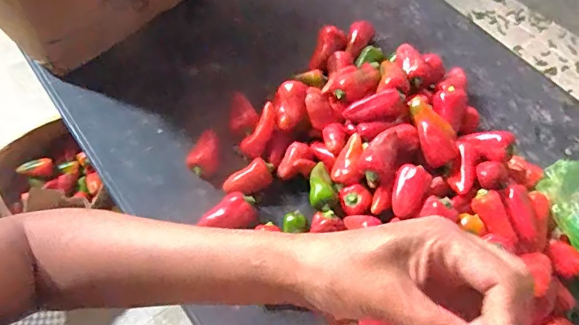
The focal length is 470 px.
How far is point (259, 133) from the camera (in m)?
0.750
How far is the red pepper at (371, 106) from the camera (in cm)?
73.7
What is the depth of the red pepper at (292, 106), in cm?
78.2
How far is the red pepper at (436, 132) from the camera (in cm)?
71.6
